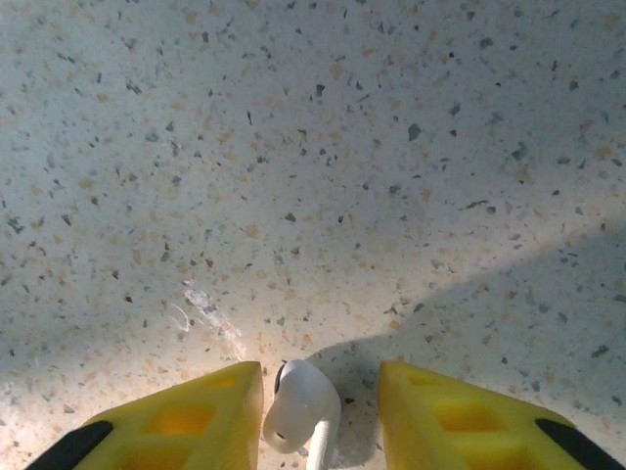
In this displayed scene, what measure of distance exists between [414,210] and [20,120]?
0.12m

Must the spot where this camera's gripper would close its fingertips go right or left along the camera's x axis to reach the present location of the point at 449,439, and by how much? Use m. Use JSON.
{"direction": "right", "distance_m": 0.019}

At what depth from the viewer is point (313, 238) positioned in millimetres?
105

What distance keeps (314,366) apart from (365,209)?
0.141 ft

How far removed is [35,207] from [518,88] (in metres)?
0.14

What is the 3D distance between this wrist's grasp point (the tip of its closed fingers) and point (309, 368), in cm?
0.4

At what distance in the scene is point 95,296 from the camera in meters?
0.12

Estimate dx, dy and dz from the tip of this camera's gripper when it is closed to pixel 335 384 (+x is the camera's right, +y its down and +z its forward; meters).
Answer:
(0.004, 0.005, 0.012)

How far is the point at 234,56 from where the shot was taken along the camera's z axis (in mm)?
108

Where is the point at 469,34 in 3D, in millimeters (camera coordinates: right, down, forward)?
(40, -53, 99)

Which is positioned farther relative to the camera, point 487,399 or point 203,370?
point 203,370

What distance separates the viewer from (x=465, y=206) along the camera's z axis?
0.10m

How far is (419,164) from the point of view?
10.1cm

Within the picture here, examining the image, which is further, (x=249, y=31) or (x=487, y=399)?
(x=249, y=31)

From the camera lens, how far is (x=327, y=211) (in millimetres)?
105

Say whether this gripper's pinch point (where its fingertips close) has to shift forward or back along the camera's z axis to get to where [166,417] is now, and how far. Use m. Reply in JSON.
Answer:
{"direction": "back", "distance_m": 0.023}

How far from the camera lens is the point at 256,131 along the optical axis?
0.11 m

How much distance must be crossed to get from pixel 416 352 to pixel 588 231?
0.05 m

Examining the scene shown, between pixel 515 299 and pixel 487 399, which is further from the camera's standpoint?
pixel 515 299

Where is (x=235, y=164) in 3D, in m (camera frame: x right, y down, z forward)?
(-0.022, -0.021, 0.108)

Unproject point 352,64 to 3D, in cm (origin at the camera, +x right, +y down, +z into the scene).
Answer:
(1.0, -4.7, 10.3)

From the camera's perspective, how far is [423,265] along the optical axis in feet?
0.33

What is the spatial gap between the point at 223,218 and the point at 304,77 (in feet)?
0.15

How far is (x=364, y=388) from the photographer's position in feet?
0.34

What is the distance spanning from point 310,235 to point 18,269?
9.3cm
